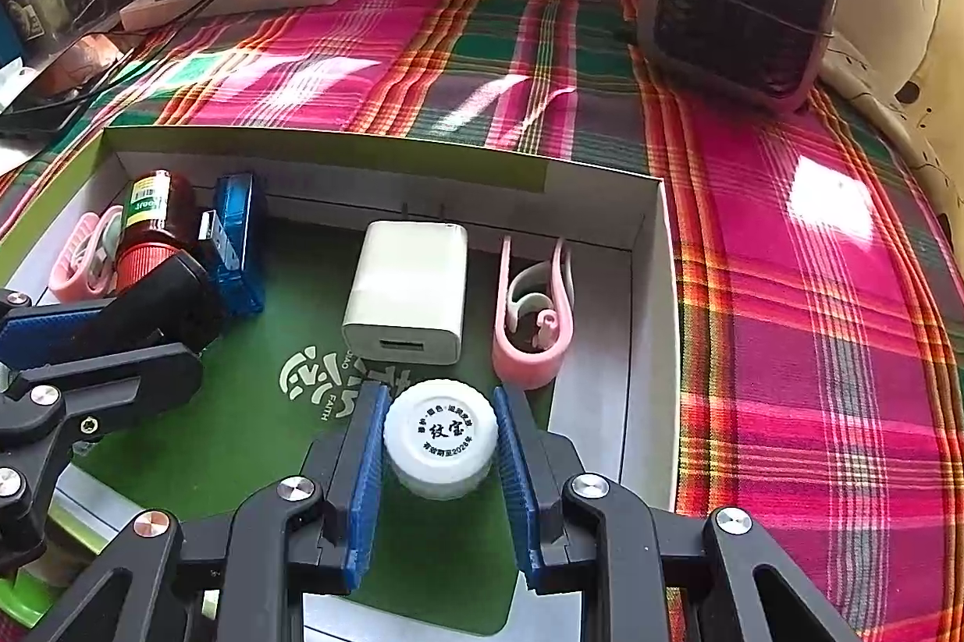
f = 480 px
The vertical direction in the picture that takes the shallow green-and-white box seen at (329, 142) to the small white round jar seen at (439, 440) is down.
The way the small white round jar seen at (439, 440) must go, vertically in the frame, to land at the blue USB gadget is up.
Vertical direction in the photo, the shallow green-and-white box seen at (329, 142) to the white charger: down.
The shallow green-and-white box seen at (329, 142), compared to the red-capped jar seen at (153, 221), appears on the right side in the image.
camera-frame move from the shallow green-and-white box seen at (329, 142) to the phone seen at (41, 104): 25.4 cm to the left, 8.0 cm up and 8.9 cm forward
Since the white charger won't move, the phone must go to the right in the image to meet it.
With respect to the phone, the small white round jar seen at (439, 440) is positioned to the right in the frame.
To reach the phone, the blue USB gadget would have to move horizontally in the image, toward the left.
